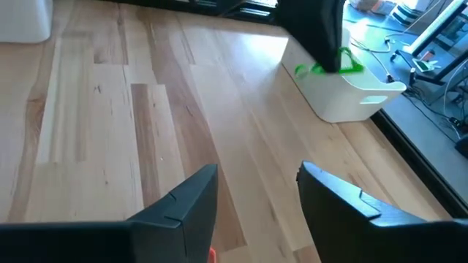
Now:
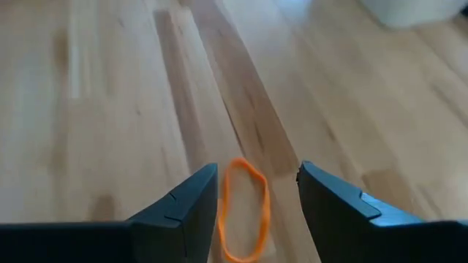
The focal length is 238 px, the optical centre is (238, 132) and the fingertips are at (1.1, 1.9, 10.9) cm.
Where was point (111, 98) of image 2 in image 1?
[80, 165]
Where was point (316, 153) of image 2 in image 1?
[259, 230]
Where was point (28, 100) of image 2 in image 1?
out of view
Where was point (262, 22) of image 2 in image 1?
[225, 105]
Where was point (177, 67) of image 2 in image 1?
[147, 140]
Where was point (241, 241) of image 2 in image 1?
out of view
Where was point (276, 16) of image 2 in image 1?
[236, 100]
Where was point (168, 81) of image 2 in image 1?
[137, 153]
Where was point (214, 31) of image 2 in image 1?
[184, 110]
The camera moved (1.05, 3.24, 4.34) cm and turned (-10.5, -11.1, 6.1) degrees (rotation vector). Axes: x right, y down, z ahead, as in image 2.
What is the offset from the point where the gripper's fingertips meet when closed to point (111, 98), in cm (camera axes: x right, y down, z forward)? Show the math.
In image 1: (80, 165)
Lens distortion: small
Without the rotation = (80, 165) rotated by (10.5, 11.1, -6.1) degrees = (143, 133)
Disparity in y = 133 - 98 = 35 px
Pixels from centre = 133 - 132 = 1 px
Depth = (focal length * move down - pixels from centre * move ahead) / disparity = (238 * 3.24 - 1 * 4.34) / 35 = (771.12 - 4.34) / 35 = 766.78 / 35 = 21.9 cm
Right of the camera = (x - centre x) * depth / focal length = (111 - 238) * 21.9 / 238 = -11.7 cm
Down from the camera = (y - centre y) * depth / focal length = (98 - 132) * 21.9 / 238 = -3.1 cm
Offset = (right, down, depth) - fingertips = (-11.7, -3.1, 21.9) - (1.1, 1.9, 10.9) = (-12.8, -5.0, 11.0) cm
Is that point where the fingertips would close? no
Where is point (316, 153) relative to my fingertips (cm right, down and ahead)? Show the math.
In image 1: (259, 230)
Lens distortion: small
Without the rotation = (259, 230) rotated by (10.5, 11.1, -6.1) degrees = (312, 180)
Disparity in y = 180 - 153 = 27 px
Pixels from centre = 180 - 132 = 48 px
Depth = (focal length * move down - pixels from centre * move ahead) / disparity = (238 * 3.24 - 48 * 4.34) / 27 = (771.12 - 208.32) / 27 = 562.8 / 27 = 20.8 cm
Right of the camera = (x - centre x) * depth / focal length = (316 - 238) * 20.8 / 238 = 6.8 cm
Down from the camera = (y - centre y) * depth / focal length = (153 - 132) * 20.8 / 238 = 1.8 cm
Offset = (right, down, depth) - fingertips = (6.8, 1.8, 20.8) - (1.1, 1.9, 10.9) = (5.7, -0.1, 9.9) cm
Is that point where the fingertips would close? no
